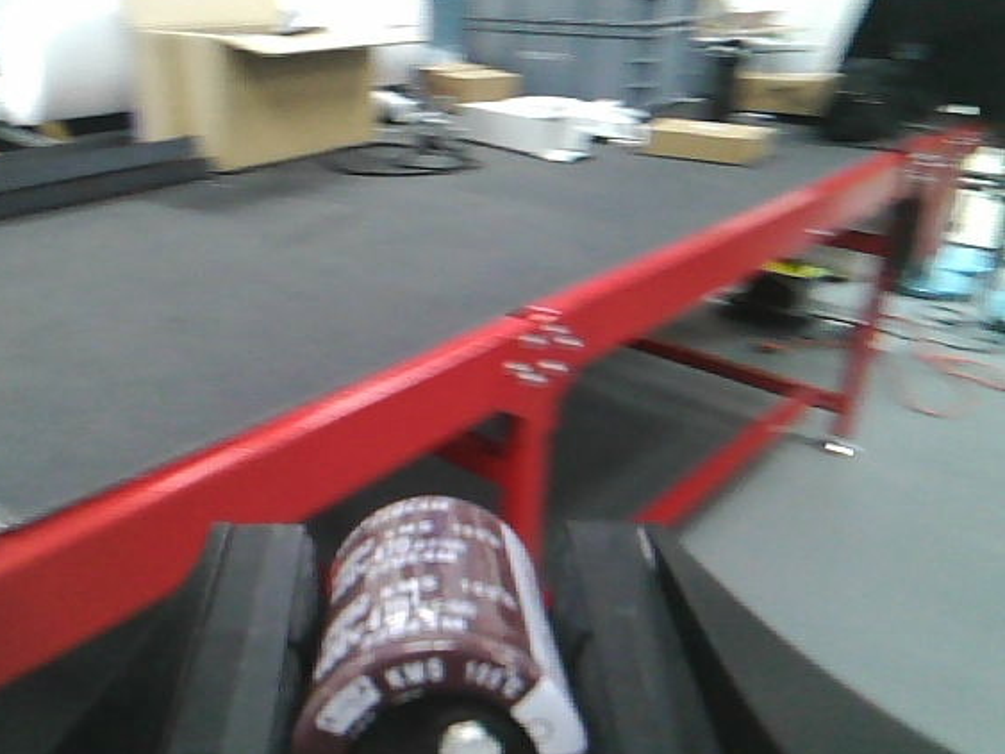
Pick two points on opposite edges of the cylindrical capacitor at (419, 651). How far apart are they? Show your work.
Physical size ≈ 2.4 cm
Endpoints: (320, 651), (556, 651)
Size in pixels = 556 − 320 = 236 px
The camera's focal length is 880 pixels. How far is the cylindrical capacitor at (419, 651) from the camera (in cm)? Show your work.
Distance from the camera = focal length × physical size / size in pixels = 880 × 2.4 / 236 = 8.9 cm
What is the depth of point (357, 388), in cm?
82.5
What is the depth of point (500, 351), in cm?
97.1
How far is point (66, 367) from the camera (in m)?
0.823
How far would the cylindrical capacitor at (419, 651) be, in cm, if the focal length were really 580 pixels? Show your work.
Distance from the camera = focal length × physical size / size in pixels = 580 × 2.4 / 236 = 5.9 cm
